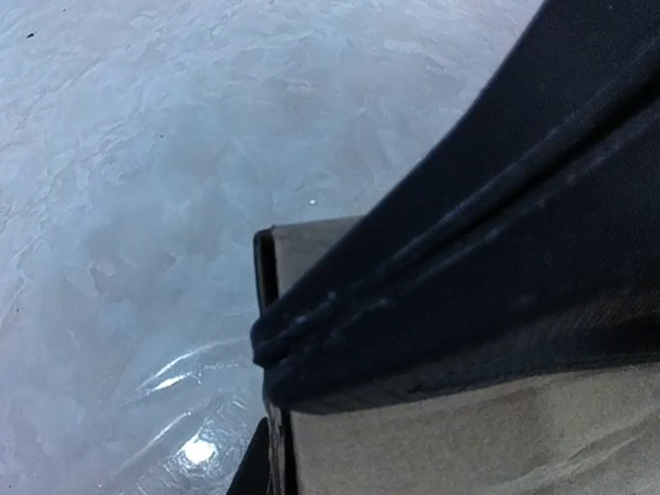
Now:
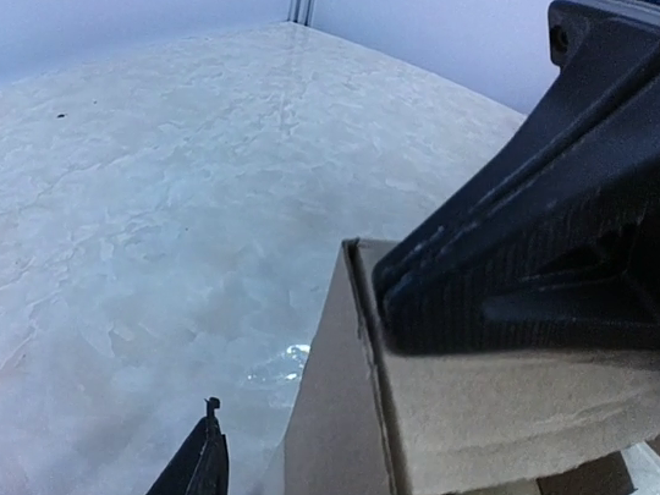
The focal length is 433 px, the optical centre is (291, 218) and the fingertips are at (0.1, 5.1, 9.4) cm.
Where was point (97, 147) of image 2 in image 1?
[67, 61]
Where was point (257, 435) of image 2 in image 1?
[242, 368]
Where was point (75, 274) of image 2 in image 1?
[54, 211]
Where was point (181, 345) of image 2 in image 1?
[161, 272]
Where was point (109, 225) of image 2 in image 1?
[83, 148]
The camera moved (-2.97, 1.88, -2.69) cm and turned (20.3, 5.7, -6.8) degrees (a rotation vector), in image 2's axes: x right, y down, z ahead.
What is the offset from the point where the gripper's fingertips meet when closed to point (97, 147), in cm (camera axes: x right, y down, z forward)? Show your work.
In image 1: (67, 61)
Lens distortion: too large to triangulate
Estimated depth: about 29.5 cm
Right of the camera: about -14.3 cm
Down from the camera: about -5.3 cm
Offset = (right, down, depth) - fingertips = (-14.3, -5.3, 29.5) - (0.1, 5.1, 9.4) = (-14.4, -10.4, 20.1) cm
Between the fingers? no
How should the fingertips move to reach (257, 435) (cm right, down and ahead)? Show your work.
In image 1: (242, 368)
Lens distortion: too large to triangulate
Estimated depth: about 15.3 cm
Right of the camera: about -1.3 cm
Down from the camera: about 8.4 cm
Offset = (right, down, depth) - fingertips = (-1.3, 8.4, 15.3) - (0.1, 5.1, 9.4) = (-1.4, 3.3, 5.9) cm
Between the fingers? no
